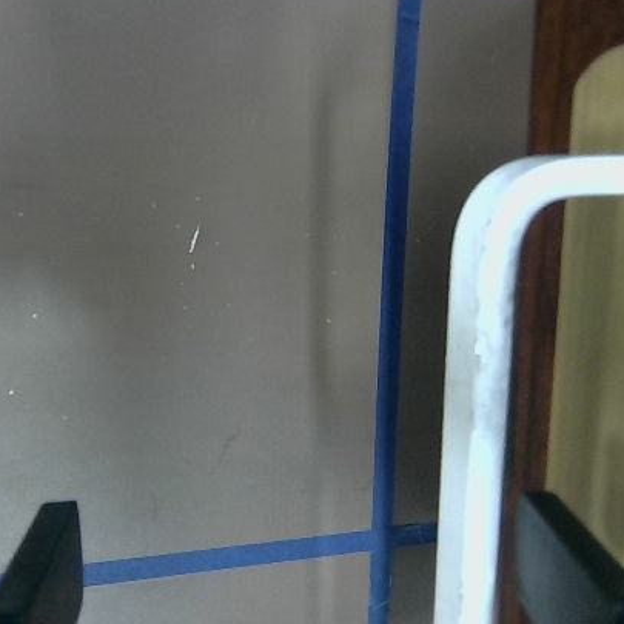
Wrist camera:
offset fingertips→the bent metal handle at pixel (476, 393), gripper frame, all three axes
4.1 cm to the right, 2.7 cm up, 0.1 cm forward.

